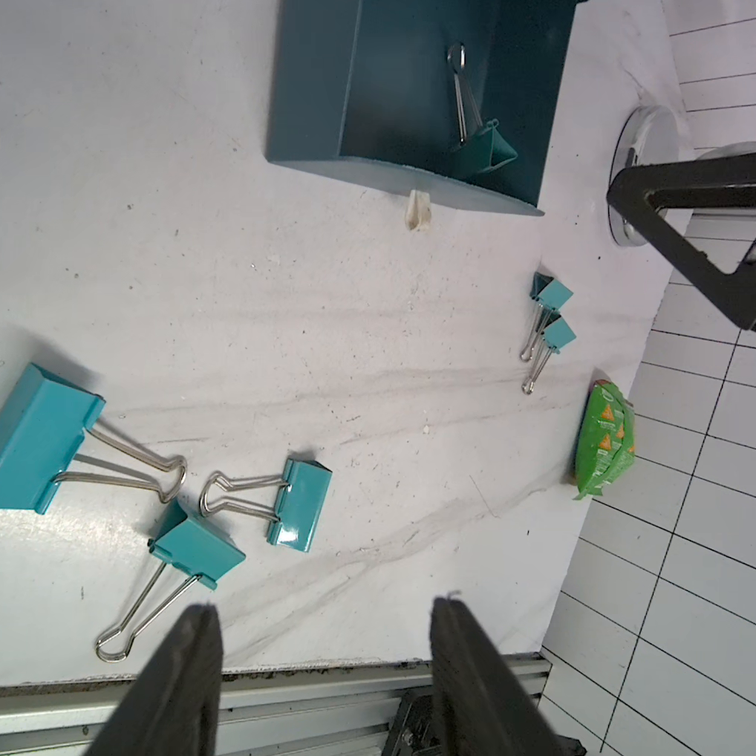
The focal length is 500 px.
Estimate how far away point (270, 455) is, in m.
0.311
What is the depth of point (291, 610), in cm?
35.4
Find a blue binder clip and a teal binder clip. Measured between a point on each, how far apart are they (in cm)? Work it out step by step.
Blue binder clip: at (304, 480), depth: about 31.9 cm
Teal binder clip: at (191, 545), depth: about 26.7 cm
Difference in the image plane: about 6.3 cm
Depth difference = 31.9 - 26.7 = 5.2 cm
Straight-line distance = sqrt(difference in the image plane^2 + depth difference^2) = sqrt(6.3^2 + 5.2^2) = 8.2 cm
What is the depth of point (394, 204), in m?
0.337
